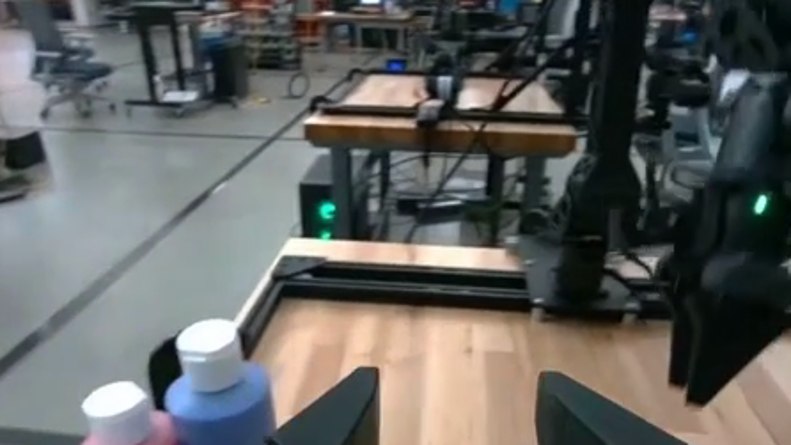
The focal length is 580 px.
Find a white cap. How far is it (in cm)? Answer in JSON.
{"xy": [210, 348], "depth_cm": 26.0}
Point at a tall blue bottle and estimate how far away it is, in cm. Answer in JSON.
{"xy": [217, 399], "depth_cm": 26.7}
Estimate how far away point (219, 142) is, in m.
4.655
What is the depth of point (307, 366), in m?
0.589
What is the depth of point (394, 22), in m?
5.897
